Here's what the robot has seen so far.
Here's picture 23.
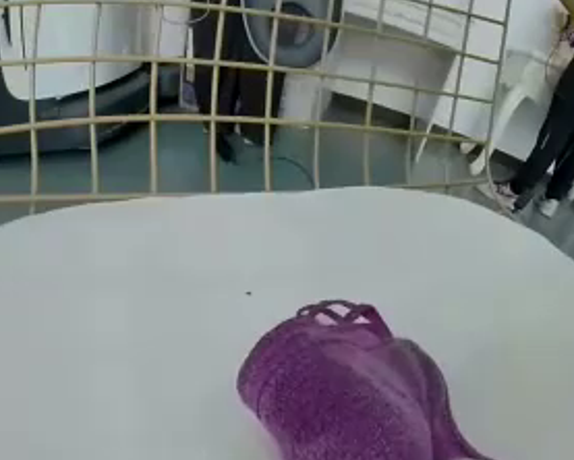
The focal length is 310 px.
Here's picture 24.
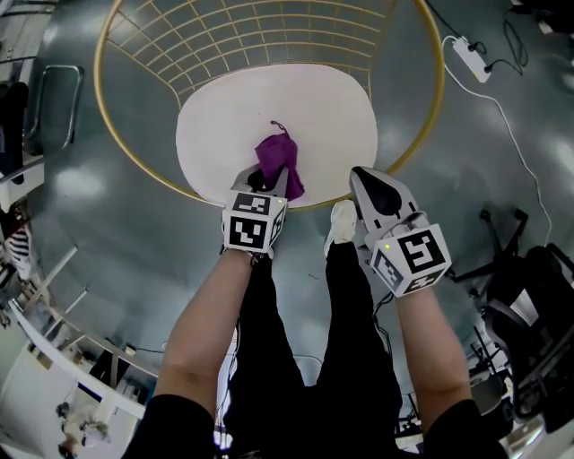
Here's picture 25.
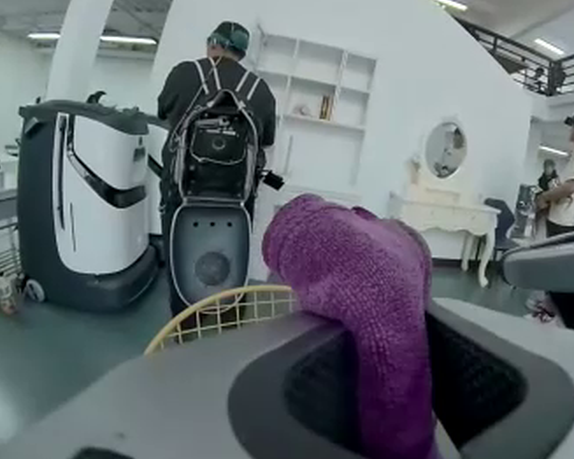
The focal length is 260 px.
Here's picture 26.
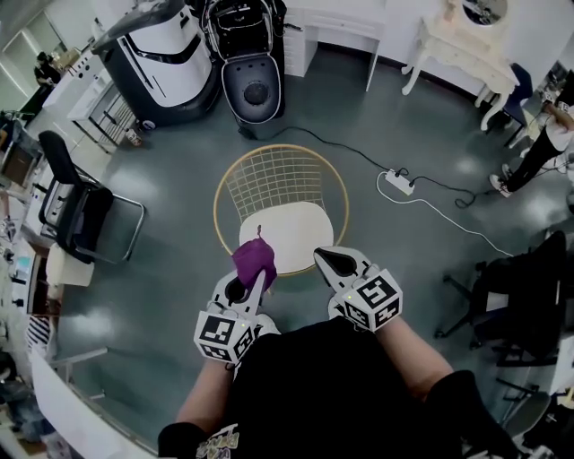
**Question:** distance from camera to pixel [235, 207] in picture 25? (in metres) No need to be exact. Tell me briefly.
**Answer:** The depth of pixel [235, 207] in picture 25 is 1.3 m.

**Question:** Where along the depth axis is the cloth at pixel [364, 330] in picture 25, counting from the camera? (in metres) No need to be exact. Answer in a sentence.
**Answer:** The camera sees the cloth at pixel [364, 330] in picture 25 at a depth of 0.1 m.

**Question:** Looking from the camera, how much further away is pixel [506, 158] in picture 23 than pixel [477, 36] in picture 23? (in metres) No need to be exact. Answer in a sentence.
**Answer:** Relative to pixel [477, 36] in picture 23, pixel [506, 158] in picture 23 is further back by 0.4 m.

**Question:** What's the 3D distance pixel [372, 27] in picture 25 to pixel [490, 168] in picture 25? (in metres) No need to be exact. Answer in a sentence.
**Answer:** The straight-line distance between pixel [372, 27] in picture 25 and pixel [490, 168] in picture 25 is 1.9 m.

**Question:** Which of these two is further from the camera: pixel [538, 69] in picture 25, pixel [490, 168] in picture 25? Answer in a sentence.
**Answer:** Of the two, pixel [538, 69] in picture 25 and pixel [490, 168] in picture 25, the farther is pixel [538, 69] in picture 25.

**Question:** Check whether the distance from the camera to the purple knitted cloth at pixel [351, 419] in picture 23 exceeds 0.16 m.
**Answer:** no

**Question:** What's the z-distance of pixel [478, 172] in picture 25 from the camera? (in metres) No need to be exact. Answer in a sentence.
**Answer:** Pixel [478, 172] in picture 25 lies at roughly 2.1 m from the camera.

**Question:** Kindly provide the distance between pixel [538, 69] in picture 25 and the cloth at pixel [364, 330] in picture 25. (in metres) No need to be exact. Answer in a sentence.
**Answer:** distance from pixel [538, 69] in picture 25 to the cloth at pixel [364, 330] in picture 25 is roughly 5.8 m

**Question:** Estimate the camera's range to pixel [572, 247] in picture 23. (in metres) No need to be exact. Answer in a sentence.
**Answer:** Pixel [572, 247] in picture 23 has a depth from the camera of 1.2 m.

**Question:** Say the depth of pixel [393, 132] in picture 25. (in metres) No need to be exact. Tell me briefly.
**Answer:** Pixel [393, 132] in picture 25 sits 2.1 m from the camera.

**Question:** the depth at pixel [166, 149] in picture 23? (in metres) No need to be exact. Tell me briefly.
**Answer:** The camera depth at pixel [166, 149] in picture 23 is 1.3 m.

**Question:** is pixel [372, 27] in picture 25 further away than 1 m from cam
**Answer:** yes

